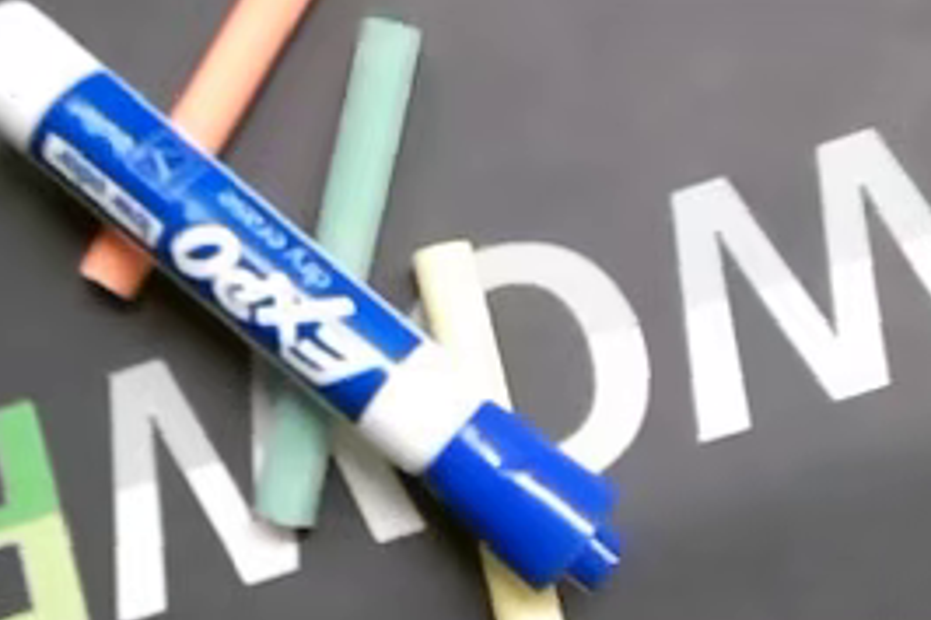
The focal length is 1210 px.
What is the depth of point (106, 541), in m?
0.194
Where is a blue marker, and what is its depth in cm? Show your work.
Pixel: (19, 71)
Endpoints: (252, 343), (324, 257)
Span in pixels = √((324 - 252)² + (343 - 257)²) = 112 px
Physical span ≈ 1.6 cm
Distance = focal length × physical span / span in pixels = 1210 × 1.6 / 112 = 17.3 cm
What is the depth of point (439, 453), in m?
0.167
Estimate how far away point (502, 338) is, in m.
0.193
